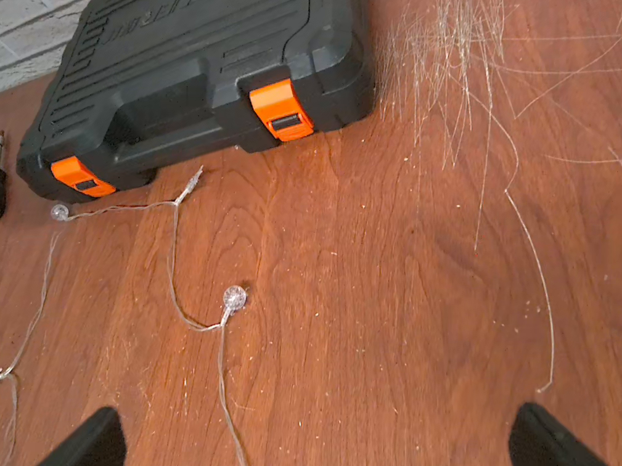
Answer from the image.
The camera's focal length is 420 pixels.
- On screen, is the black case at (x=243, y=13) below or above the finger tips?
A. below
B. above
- B. above
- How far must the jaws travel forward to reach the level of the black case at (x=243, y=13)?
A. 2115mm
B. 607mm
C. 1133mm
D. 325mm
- D. 325mm
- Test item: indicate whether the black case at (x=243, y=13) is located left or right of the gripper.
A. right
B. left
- B. left
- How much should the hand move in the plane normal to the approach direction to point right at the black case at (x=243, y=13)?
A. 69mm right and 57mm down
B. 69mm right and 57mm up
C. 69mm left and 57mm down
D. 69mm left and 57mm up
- D. 69mm left and 57mm up
